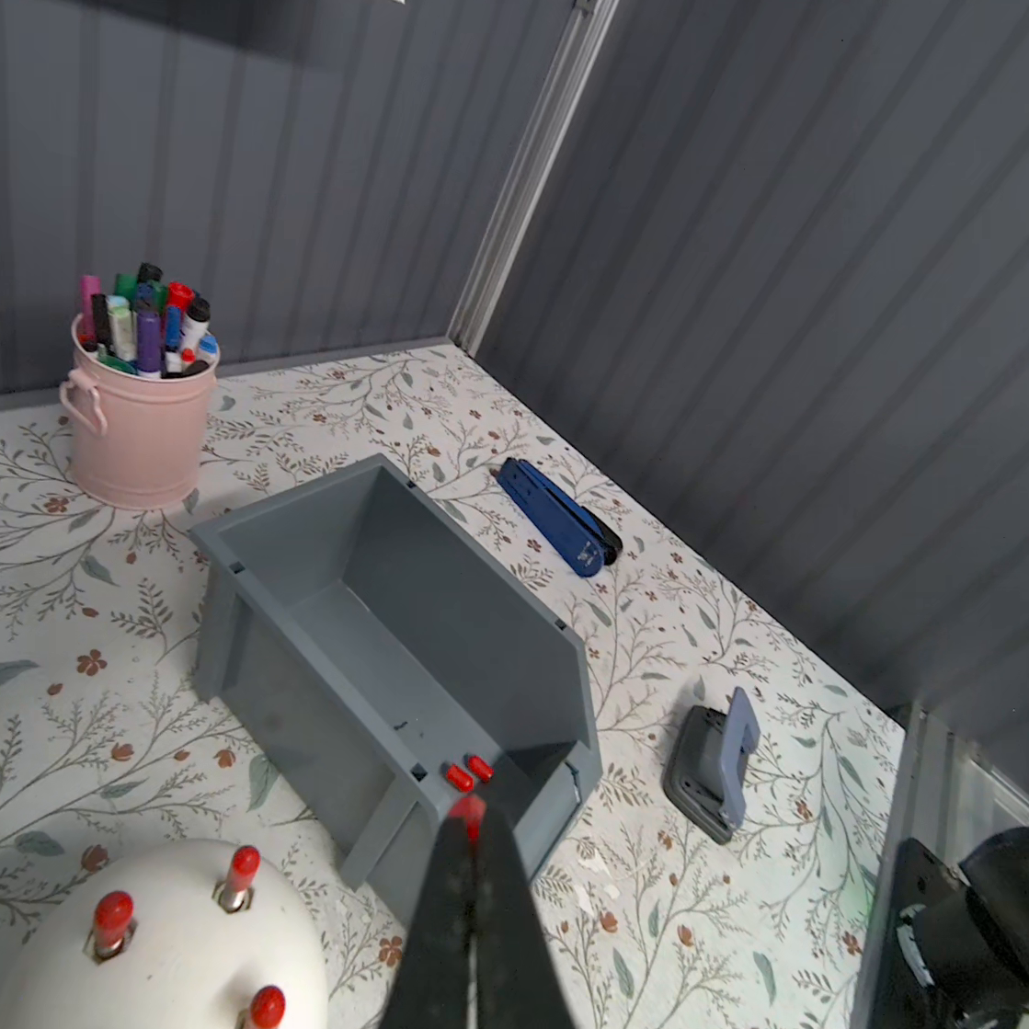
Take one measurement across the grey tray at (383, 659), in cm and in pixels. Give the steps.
True span ≈ 25.9 cm
Edges: (259, 502), (544, 864)
Span in pixels = √((544 − 259)² + (864 − 502)²) = 461 px
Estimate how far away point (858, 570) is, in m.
0.711
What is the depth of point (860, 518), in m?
0.696
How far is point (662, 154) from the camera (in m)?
0.731
